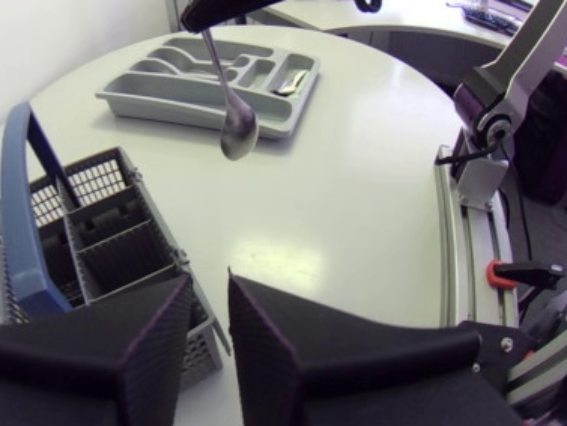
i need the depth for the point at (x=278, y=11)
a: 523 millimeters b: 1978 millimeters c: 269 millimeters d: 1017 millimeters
d: 1017 millimeters
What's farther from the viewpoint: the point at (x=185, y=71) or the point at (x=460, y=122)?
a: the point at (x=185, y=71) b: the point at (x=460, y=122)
a: the point at (x=185, y=71)
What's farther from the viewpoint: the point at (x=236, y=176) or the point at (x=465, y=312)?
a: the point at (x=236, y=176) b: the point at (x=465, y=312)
a: the point at (x=236, y=176)
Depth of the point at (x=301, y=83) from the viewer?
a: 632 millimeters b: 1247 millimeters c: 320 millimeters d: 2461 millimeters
a: 632 millimeters
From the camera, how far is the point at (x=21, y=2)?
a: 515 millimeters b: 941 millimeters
a: 515 millimeters
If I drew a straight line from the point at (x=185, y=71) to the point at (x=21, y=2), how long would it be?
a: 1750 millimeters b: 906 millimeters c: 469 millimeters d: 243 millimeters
c: 469 millimeters
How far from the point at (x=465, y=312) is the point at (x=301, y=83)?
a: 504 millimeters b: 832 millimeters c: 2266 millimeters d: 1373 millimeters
a: 504 millimeters
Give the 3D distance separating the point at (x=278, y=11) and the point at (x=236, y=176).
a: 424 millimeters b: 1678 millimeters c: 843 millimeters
c: 843 millimeters
